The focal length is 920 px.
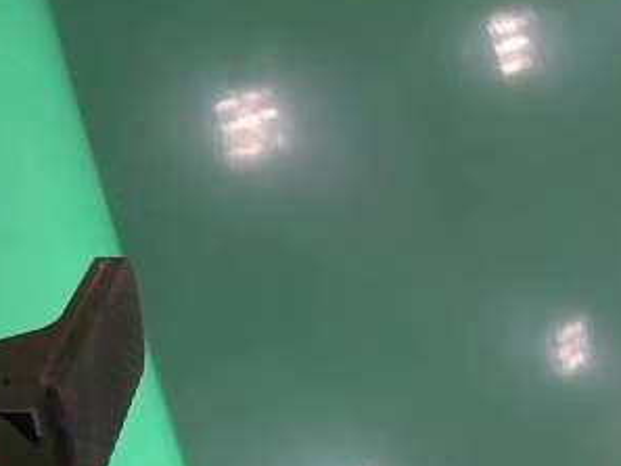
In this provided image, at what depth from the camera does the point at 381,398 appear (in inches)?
25.74

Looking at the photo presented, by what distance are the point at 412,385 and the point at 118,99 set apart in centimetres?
31.2

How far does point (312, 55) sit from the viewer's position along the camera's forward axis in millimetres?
593

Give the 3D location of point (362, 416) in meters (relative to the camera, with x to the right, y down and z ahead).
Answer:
(0.038, 0.129, 0.642)

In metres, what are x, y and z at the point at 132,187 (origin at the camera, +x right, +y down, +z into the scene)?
(-0.097, -0.025, 0.511)

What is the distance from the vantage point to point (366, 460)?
25.42 inches

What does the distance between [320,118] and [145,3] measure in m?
0.143

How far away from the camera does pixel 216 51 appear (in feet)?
1.782

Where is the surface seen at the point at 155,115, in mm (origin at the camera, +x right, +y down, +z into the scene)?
(-86, -66, 520)

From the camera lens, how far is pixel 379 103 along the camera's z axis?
63.6cm

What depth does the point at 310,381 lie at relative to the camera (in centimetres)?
60.8

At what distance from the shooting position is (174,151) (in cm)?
52.8

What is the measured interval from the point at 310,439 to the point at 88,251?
0.682 ft

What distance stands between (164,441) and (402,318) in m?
0.210

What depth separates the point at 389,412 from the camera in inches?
25.94

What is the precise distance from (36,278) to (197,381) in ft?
0.395

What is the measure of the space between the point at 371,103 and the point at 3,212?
10.59 inches

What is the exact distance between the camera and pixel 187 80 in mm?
531
